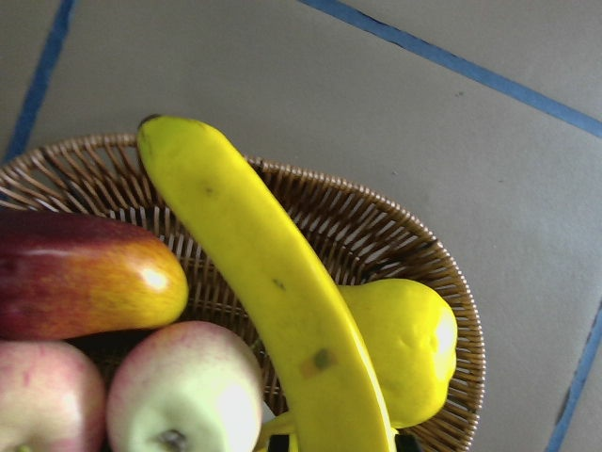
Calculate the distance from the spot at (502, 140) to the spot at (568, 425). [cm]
21.0 cm

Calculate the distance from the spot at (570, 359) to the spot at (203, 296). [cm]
26.1 cm

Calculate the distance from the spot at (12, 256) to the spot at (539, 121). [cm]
32.0 cm

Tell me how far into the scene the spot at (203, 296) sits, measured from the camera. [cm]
25.9 cm

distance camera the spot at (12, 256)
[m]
0.194 m

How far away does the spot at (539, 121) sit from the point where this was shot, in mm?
296 mm

